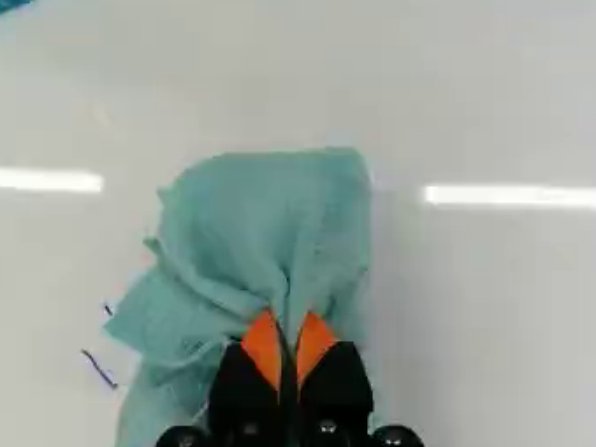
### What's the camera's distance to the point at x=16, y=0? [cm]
about 32 centimeters

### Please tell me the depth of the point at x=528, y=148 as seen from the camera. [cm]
about 30 centimeters

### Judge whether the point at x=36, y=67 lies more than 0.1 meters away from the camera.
yes

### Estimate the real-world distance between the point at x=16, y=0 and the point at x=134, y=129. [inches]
about 6 inches

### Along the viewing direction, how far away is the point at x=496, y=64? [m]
about 0.32 meters

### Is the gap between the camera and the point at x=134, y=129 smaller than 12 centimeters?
no

